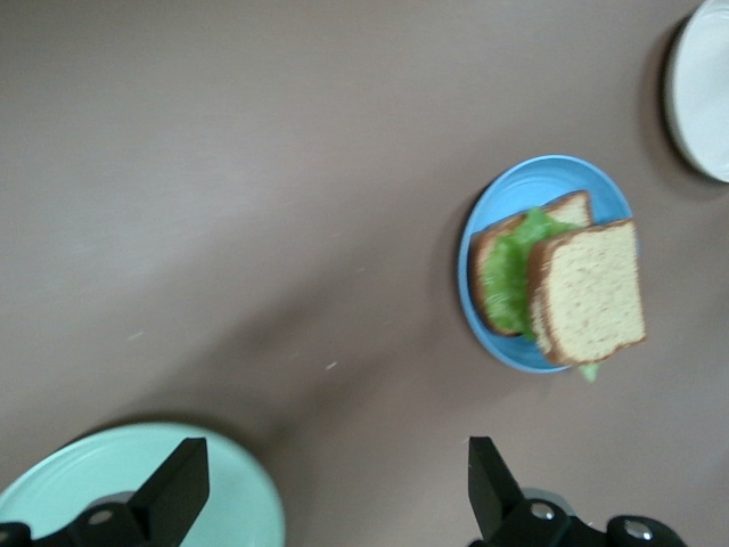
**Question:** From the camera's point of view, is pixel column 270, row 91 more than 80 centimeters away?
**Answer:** No

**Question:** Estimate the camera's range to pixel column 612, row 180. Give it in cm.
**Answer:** I'd estimate 44.9 centimeters.

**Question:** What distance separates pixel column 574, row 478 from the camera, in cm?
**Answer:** The camera is 46.8 centimeters from pixel column 574, row 478.

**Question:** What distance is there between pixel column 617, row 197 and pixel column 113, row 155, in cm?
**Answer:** roughly 43.7 centimeters

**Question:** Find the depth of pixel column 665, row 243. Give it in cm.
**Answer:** The camera is 48.0 centimeters from pixel column 665, row 243.

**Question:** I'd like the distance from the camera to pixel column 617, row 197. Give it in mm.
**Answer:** I'd say 424 millimeters.

